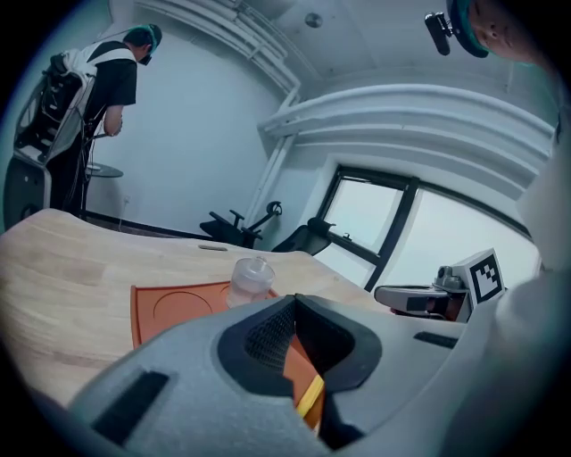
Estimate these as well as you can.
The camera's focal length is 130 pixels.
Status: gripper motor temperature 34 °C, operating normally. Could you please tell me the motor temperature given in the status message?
The gripper motor temperature is 34 °C.
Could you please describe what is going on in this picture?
A grey gripper with dark jaws is held over a light wooden table, where a clear container stands by an orange-brown mat or tray. Another device with a black-and-white square marker is at the right, and part of a person's head shows at the top right. In the background, a person wearing a backpack-like rig and headgear stands near a pale wall, with exercise equipment and windows further along.
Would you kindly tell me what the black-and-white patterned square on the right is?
A printed visual marker
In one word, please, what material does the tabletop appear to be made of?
Wood
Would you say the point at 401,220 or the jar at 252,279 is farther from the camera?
The point at 401,220
